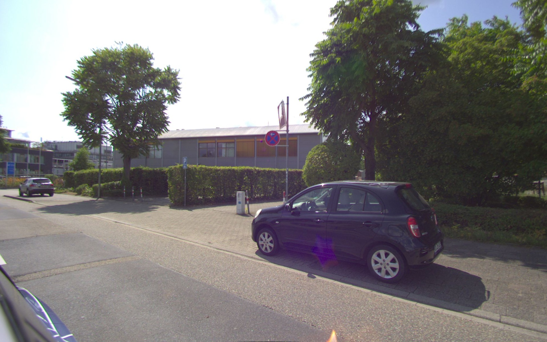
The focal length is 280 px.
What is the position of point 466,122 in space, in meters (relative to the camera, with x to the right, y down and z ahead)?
(6.08, -1.43, 8.74)

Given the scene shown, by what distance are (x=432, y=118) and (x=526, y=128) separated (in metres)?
2.20

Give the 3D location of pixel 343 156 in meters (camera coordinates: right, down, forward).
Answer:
(2.66, -0.48, 10.18)

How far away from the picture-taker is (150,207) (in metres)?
17.5

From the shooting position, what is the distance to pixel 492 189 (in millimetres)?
8683

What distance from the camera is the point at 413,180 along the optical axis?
372 inches

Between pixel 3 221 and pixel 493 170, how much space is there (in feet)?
60.1

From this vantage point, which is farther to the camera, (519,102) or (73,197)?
(73,197)

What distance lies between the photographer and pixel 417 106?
10.3 metres

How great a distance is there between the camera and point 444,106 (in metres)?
8.92

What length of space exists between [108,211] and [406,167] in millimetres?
15334

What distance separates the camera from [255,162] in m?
36.3

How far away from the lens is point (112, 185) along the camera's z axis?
25557mm

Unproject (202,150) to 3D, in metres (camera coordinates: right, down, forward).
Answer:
(-10.21, -2.89, 43.29)

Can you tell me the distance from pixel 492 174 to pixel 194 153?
34.5 meters

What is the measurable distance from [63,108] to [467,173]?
82.2ft

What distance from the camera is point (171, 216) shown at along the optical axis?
12.8 metres

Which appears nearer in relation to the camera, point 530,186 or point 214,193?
point 530,186

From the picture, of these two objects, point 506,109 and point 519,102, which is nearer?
point 519,102

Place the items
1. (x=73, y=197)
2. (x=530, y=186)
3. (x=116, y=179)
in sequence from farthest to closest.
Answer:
(x=73, y=197) > (x=116, y=179) > (x=530, y=186)

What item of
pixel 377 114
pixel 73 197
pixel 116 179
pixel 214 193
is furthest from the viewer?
pixel 73 197

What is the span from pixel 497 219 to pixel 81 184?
34.2 metres

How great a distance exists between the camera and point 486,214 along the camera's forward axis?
7443 millimetres
